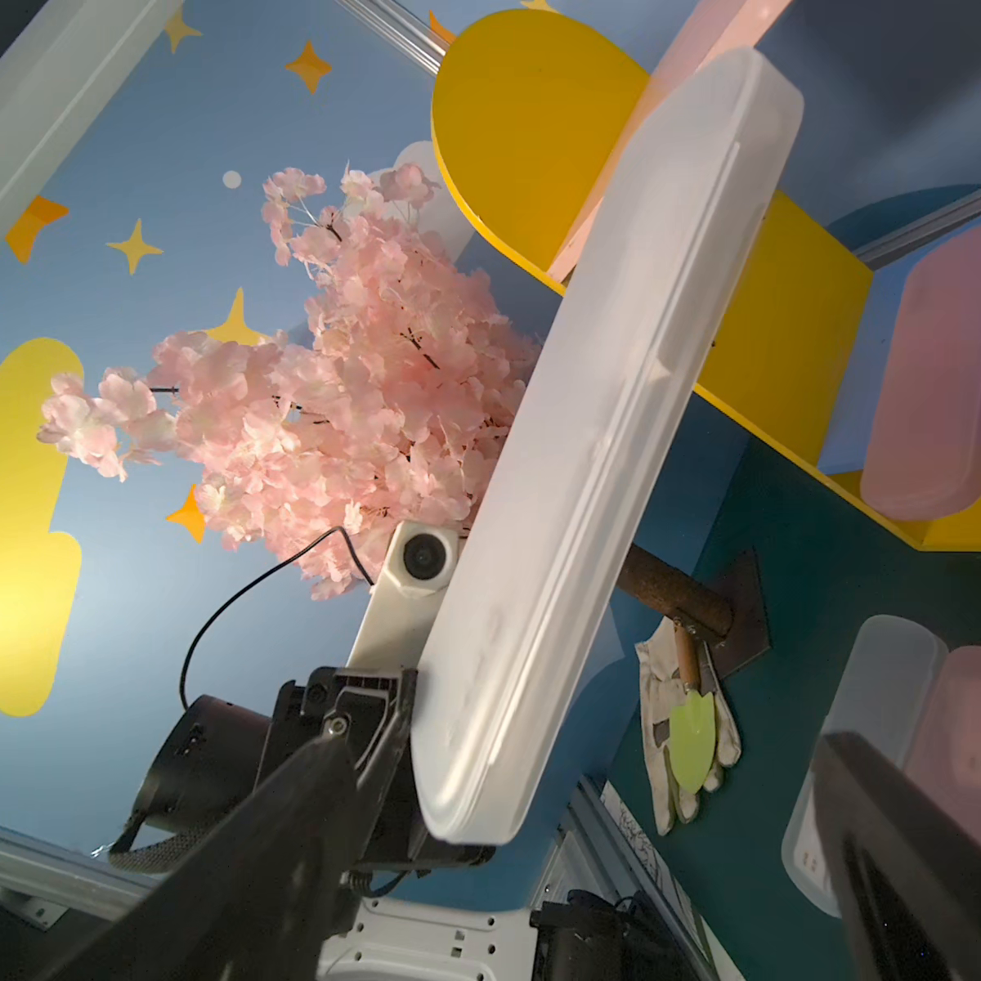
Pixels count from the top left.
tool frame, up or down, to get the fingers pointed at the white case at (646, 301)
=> Go up.
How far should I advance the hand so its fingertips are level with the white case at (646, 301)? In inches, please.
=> That'd be 3.3 in.
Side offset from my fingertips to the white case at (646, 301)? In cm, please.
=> It's 1.9 cm right.
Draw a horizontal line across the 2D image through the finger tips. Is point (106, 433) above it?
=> Yes.
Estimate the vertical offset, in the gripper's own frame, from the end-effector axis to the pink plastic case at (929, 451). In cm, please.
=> Shift 6.2 cm down.
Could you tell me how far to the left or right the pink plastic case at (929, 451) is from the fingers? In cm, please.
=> Something like 22.6 cm right.
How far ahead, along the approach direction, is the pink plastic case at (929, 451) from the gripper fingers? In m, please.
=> Looks like 0.253 m.
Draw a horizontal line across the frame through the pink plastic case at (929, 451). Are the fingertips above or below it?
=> The fingertips appear below the pink plastic case at (929, 451) in the frame.
